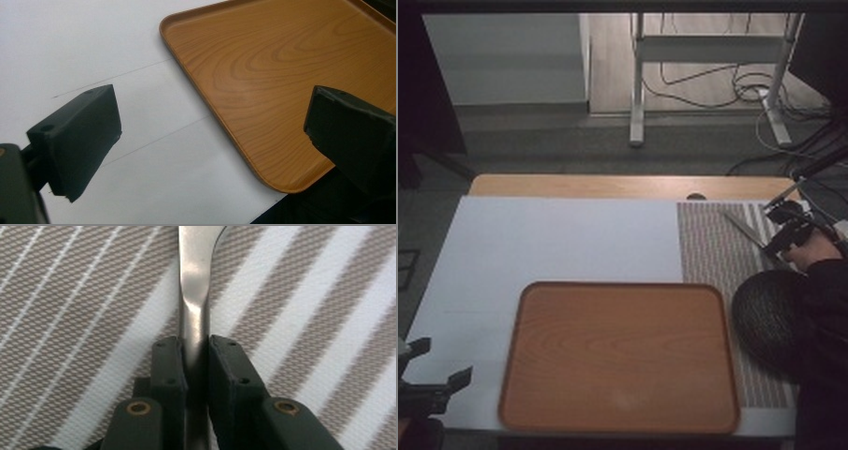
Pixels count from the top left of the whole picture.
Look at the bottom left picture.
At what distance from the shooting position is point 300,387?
11.7 cm

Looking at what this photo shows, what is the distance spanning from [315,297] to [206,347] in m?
0.052

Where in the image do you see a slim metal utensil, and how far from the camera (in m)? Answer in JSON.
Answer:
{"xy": [204, 242], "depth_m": 0.093}

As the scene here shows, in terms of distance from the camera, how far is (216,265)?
0.115 m

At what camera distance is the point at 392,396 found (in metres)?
0.120

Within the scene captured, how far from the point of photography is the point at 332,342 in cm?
11.9

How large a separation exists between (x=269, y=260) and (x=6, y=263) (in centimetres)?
10.2

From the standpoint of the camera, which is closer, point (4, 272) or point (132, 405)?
point (132, 405)

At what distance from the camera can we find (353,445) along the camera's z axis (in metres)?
0.119

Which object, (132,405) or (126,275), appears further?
(126,275)

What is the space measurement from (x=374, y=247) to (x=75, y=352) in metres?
0.122

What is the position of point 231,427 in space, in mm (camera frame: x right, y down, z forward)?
(8, 22, 73)

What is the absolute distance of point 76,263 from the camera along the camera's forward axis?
111 millimetres

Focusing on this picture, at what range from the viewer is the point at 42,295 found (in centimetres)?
10.9

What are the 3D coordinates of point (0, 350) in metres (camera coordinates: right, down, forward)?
(-0.077, 0.005, 0.107)

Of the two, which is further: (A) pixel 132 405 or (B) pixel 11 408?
(B) pixel 11 408

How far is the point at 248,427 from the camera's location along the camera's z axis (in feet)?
0.241

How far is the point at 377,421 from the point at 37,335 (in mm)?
135
